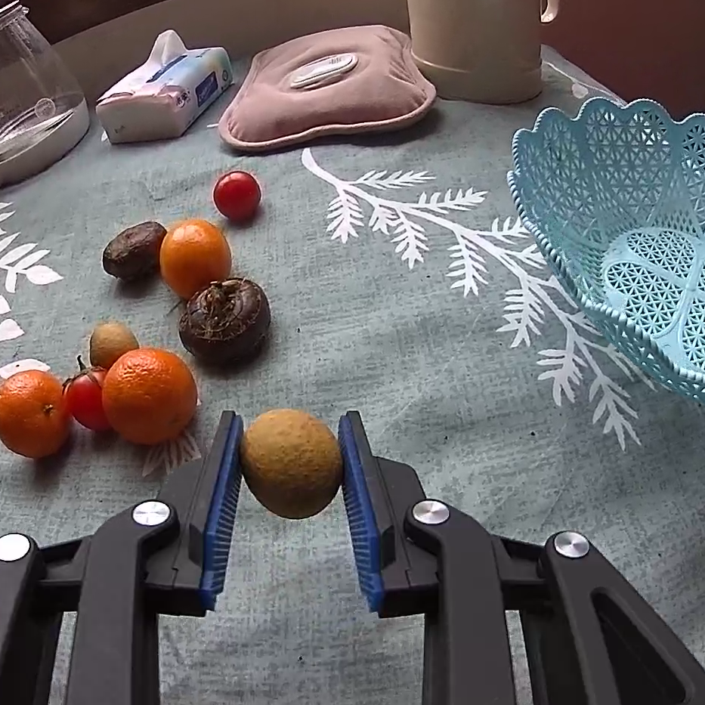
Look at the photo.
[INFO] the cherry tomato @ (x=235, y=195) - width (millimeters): 29
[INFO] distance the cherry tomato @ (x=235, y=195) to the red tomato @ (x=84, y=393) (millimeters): 149
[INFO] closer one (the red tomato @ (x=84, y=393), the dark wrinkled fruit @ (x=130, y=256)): red tomato
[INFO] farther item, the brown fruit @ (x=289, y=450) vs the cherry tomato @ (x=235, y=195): cherry tomato
